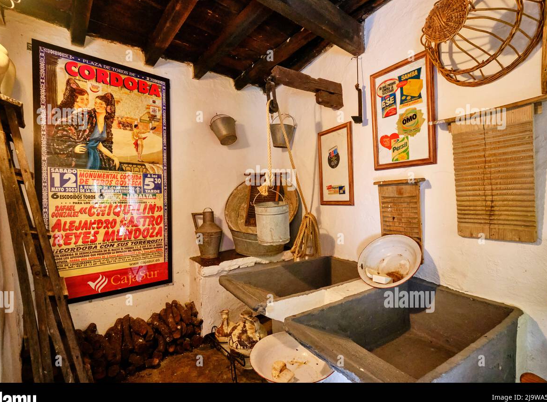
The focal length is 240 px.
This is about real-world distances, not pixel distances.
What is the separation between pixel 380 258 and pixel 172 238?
216cm

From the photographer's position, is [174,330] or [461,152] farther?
[174,330]

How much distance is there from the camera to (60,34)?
2146 mm

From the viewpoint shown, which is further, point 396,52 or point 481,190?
point 396,52

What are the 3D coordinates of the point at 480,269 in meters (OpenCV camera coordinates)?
(1.31, 0.44, 1.52)

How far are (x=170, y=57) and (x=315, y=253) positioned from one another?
2.77 meters

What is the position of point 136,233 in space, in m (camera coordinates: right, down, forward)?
(-1.44, 0.34, 2.46)

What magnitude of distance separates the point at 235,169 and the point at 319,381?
8.07 feet

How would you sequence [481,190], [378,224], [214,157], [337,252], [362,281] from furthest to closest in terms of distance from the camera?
[214,157] > [337,252] > [378,224] > [362,281] > [481,190]

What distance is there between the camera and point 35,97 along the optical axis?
202 centimetres

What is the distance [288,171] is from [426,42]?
76.8 inches

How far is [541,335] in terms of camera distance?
4.22 ft

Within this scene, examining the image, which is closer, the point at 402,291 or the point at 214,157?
the point at 402,291

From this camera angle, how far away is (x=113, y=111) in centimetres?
236

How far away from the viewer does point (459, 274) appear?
1.62 meters

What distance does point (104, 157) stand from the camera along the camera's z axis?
2299 mm

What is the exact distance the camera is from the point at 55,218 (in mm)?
2064

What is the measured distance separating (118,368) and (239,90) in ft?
10.9

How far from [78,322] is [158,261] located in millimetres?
817

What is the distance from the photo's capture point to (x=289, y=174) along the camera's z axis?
326 centimetres

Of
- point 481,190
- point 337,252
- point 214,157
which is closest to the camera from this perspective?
point 481,190

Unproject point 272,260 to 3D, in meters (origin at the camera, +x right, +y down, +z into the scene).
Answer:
(-0.02, 0.70, 2.79)

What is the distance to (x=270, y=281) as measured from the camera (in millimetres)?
2142
